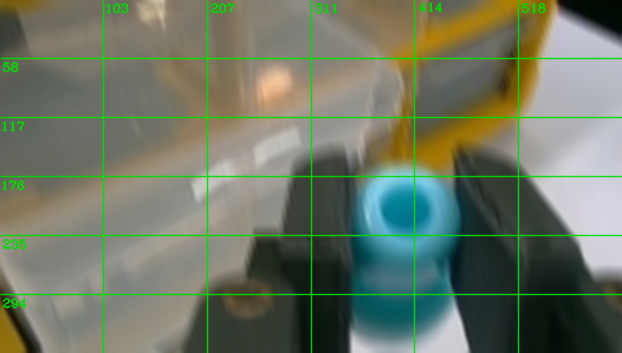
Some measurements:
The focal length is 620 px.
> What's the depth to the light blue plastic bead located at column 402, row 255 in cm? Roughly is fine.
Approximately 9 cm
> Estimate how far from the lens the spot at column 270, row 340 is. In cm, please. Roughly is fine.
Approximately 6 cm
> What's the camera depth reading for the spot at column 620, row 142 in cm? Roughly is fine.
Approximately 47 cm
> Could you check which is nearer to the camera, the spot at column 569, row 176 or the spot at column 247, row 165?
The spot at column 247, row 165
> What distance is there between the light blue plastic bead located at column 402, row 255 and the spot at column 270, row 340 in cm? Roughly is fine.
Approximately 3 cm
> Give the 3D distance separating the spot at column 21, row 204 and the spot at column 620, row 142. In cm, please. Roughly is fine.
Approximately 43 cm
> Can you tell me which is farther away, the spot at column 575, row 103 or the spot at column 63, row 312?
The spot at column 575, row 103
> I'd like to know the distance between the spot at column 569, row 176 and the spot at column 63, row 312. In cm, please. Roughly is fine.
Approximately 37 cm
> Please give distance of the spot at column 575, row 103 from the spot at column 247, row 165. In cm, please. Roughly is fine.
Approximately 43 cm
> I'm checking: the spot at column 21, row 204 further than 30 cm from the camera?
Nope
